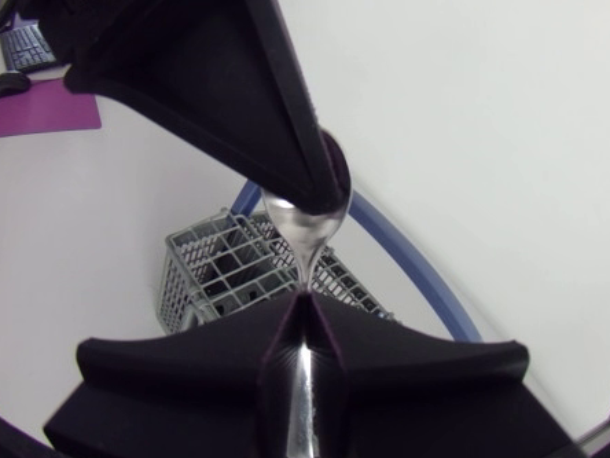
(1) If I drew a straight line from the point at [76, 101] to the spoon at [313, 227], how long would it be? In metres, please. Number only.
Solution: 0.652
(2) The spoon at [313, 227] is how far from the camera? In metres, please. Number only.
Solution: 0.098
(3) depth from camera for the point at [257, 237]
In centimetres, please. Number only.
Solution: 26.3
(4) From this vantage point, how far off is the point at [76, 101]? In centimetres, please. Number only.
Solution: 47.1
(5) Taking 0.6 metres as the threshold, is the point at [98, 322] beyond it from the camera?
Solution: No
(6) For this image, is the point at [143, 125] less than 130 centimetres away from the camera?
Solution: Yes
